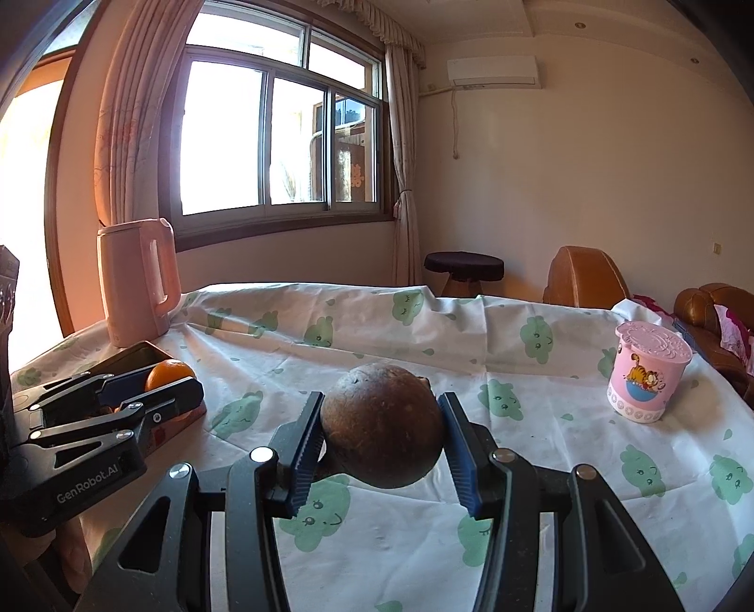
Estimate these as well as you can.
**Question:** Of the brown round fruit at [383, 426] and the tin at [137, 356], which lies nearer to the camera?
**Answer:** Should be the brown round fruit.

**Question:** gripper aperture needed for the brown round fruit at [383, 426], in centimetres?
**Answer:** I'd put it at 4.4 cm.

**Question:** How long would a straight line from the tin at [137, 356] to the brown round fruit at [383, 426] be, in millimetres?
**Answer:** Best guess: 369 mm.

